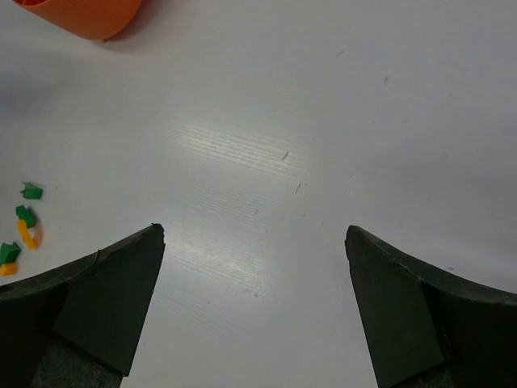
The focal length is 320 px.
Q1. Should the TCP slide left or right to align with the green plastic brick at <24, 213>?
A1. Left, judging by the image.

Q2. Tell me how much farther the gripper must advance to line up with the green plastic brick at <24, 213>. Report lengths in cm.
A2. Roughly 17.6 centimeters ahead of the tips.

